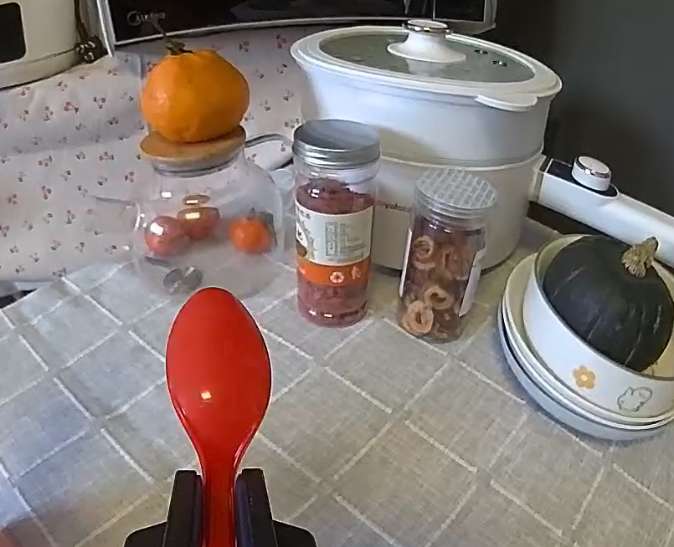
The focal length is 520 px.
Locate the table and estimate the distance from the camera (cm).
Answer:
(512,503), 28.7 cm

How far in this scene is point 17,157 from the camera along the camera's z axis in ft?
1.792

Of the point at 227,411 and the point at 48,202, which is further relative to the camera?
the point at 48,202

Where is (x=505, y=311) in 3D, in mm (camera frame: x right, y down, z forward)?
(127, 25, 373)

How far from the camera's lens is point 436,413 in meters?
0.339

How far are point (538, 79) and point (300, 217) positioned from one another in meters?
0.233

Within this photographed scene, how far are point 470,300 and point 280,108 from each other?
373mm

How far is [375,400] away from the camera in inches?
13.64

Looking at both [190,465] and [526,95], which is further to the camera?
[526,95]

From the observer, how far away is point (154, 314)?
0.401 m

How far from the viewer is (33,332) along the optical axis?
1.239 feet

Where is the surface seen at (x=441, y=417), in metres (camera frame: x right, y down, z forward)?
(0.074, 0.095, 0.337)

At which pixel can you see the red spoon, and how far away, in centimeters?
(219, 385), 11.8 centimeters

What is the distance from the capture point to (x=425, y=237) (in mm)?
361

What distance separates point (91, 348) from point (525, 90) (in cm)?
38.6

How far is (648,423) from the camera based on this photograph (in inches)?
11.69

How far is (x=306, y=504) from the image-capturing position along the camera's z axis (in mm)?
280

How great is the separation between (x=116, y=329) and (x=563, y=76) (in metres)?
0.714
